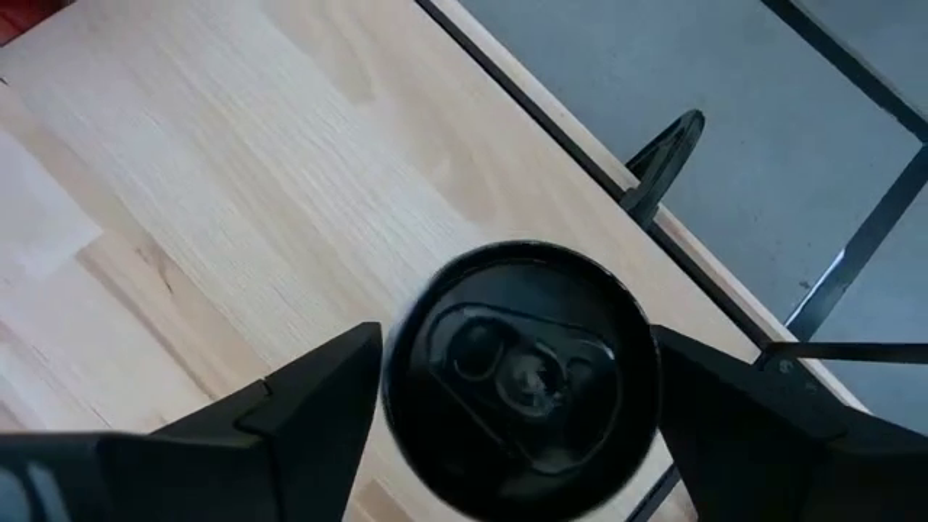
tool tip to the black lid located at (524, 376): 2.2 cm
